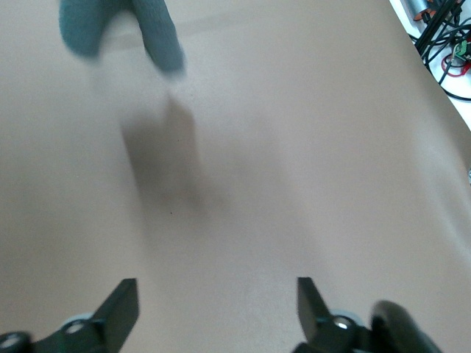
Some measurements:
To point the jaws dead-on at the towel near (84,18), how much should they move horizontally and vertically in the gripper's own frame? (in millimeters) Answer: Left by 126 mm; up by 191 mm
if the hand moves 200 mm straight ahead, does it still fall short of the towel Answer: No
